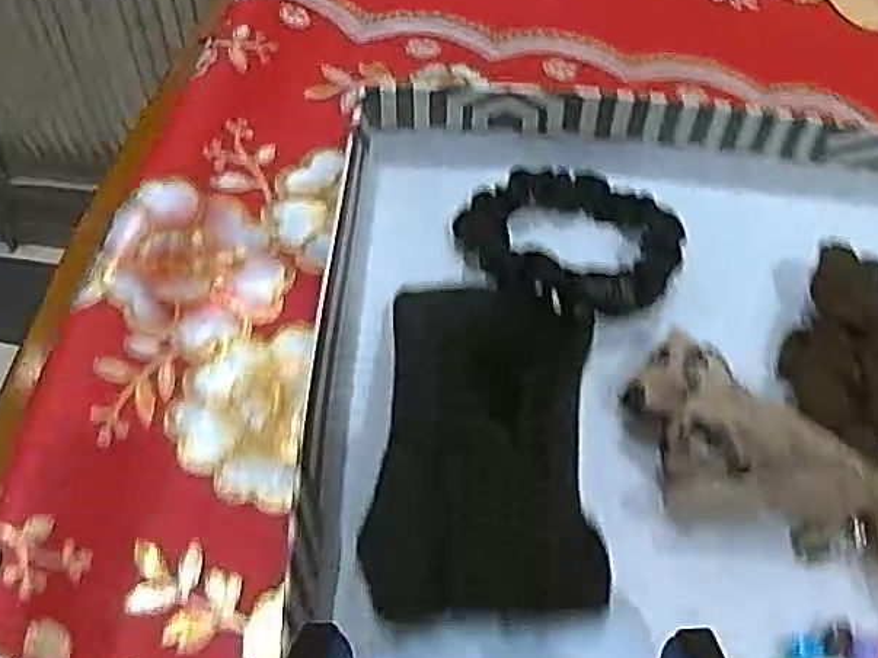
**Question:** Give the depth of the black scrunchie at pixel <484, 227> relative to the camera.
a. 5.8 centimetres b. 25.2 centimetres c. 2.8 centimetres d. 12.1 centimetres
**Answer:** b

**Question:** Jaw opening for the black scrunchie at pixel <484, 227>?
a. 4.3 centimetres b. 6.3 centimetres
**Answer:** b

